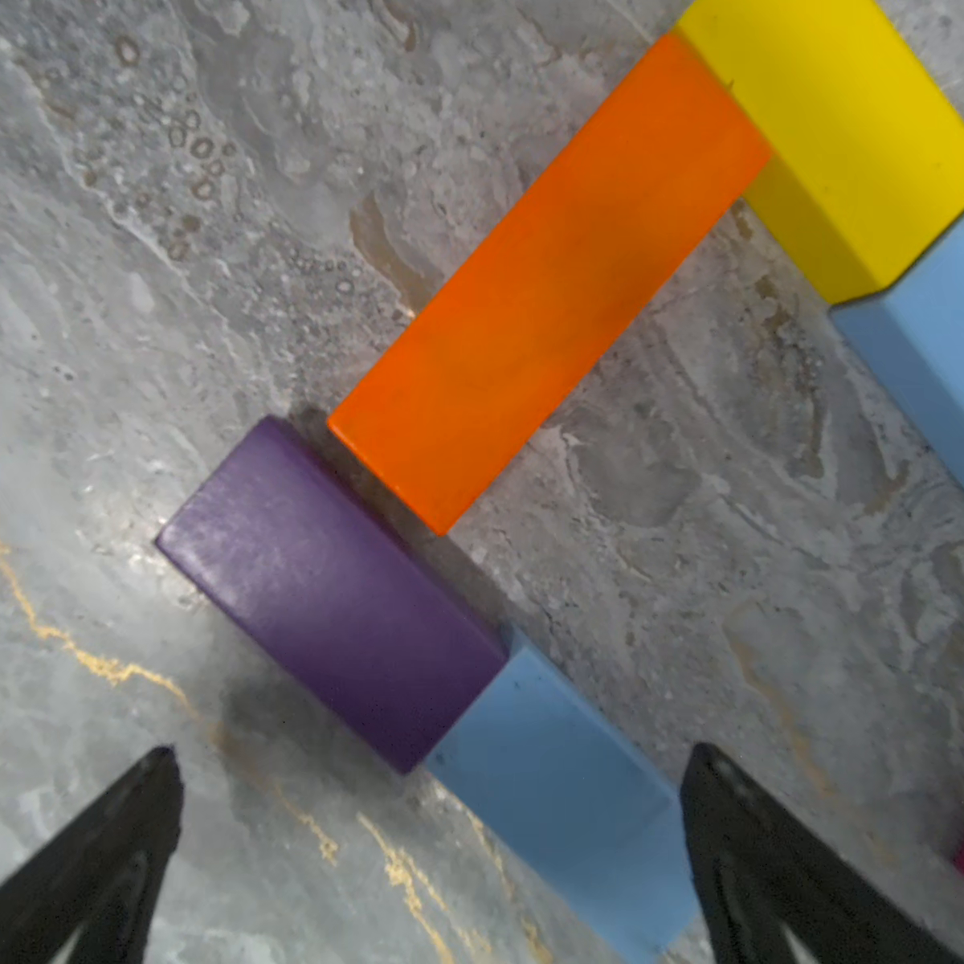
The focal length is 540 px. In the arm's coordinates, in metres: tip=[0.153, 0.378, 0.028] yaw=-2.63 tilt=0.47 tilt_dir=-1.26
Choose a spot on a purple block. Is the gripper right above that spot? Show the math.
Purple block: pixel (333, 593)
Spot straight below the gripper: (439, 767)
Error right in the picture: about -0.020 m
Error up in the picture: about 0.030 m
Picture right, in the arm's axes = (cos(yaw), sin(yaw)) = (cos(-2.63), sin(-2.63)) = (-0.872, -0.490)
Picture up, in the arm's axes = (-sin(yaw), cos(yaw)) = (0.490, -0.872)
Move = error right * picture right + error up * picture up = -0.020 * (-0.872, -0.490) + 0.030 * (0.490, -0.872) = (0.032, -0.016) m
Target = tip + move = (0.153, 0.378) + (0.032, -0.016) = (0.185, 0.362) m
Distance to move = sqrt(0.032^2 + (-0.016)^2) = 0.036 m
Lined up (within 0.02 m)? 0.036 >= 0.02, so no
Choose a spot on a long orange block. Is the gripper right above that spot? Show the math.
Long orange block: pixel (541, 275)
Spot straight below the gripper: (439, 767)
Error right in the picture: about 0.017 m
Error up in the picture: about 0.084 m
Picture right, in the arm's axes = (cos(yaw), sin(yaw)) = (cos(-2.63), sin(-2.63)) = (-0.872, -0.490)
Picture up, in the arm's axes = (-sin(yaw), cos(yaw)) = (0.490, -0.872)
Move = error right * picture right + error up * picture up = 0.017 * (-0.872, -0.490) + 0.084 * (0.490, -0.872) = (0.026, -0.082) m
Target = tip + move = (0.153, 0.378) + (0.026, -0.082) = (0.179, 0.296) m
Distance to move = sqrt(0.026^2 + (-0.082)^2) = 0.086 m
Lined up (within 0.02 m)? 0.086 >= 0.02, so no
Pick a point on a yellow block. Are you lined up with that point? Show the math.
Yellow block: pixel (851, 142)
Spot straight below the gripper: (439, 767)
Error right in the picture: about 0.075 m
Error up in the picture: about 0.108 m
Picture right, in the arm's axes = (cos(yaw), sin(yaw)) = (cos(-2.63), sin(-2.63)) = (-0.872, -0.490)
Picture up, in the arm's axes = (-sin(yaw), cos(yaw)) = (0.490, -0.872)
Move = error right * picture right + error up * picture up = 0.075 * (-0.872, -0.490) + 0.108 * (0.490, -0.872) = (-0.012, -0.131) m
Target = tip + move = (0.153, 0.378) + (-0.012, -0.131) = (0.141, 0.247) m
Distance to move = sqrt((-0.012)^2 + (-0.131)^2) = 0.132 m
Lined up (within 0.02 m)? 0.132 >= 0.02, so no
